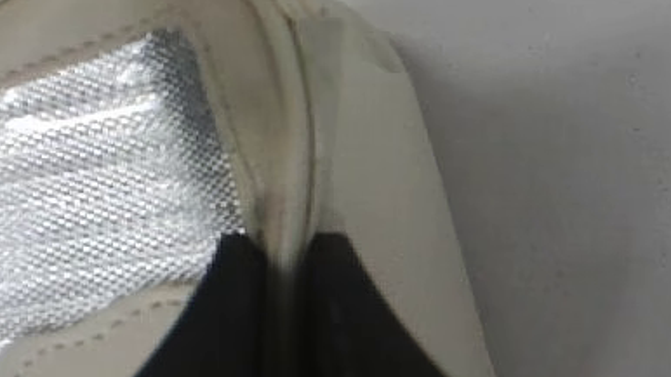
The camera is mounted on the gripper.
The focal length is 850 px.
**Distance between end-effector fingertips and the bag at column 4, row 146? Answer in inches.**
2.6in

